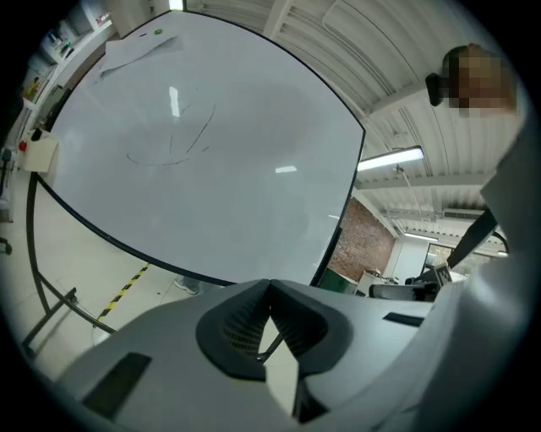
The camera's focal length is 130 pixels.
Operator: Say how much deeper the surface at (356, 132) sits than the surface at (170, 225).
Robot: About 25.1cm
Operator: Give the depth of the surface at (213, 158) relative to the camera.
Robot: About 28.8cm
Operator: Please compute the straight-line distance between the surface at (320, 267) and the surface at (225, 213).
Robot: About 44.4cm
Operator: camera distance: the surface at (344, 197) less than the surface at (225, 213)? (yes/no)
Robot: No
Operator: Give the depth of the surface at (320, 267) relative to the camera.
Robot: About 50.1cm
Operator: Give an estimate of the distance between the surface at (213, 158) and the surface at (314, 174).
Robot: About 33.1cm
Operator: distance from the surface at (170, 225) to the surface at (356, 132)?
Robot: About 86.1cm
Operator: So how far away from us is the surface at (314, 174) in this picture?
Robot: About 42.8cm
